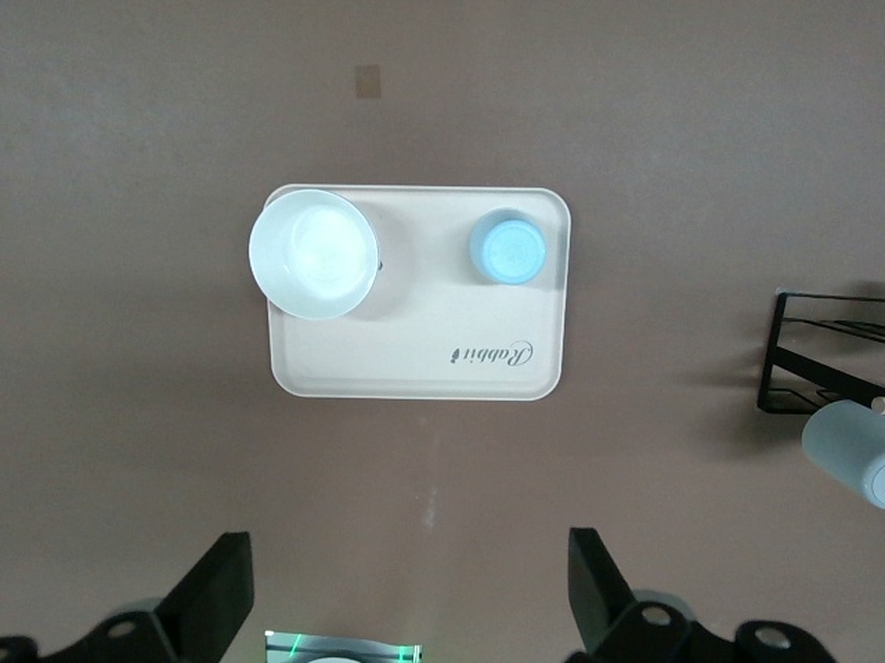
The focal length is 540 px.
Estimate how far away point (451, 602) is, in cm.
64.5
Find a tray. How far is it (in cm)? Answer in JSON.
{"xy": [415, 368], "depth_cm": 57.5}
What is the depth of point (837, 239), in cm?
54.1
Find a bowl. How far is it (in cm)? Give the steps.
Location: (315, 254)
Edges: (314, 189), (314, 319)
Apparent span = 319 − 189 = 130 px
Physical span ≈ 12.2 cm
Depth = focal length × physical span / apparent span = 540 × 12.2 / 130 = 50.7 cm
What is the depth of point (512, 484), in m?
0.607
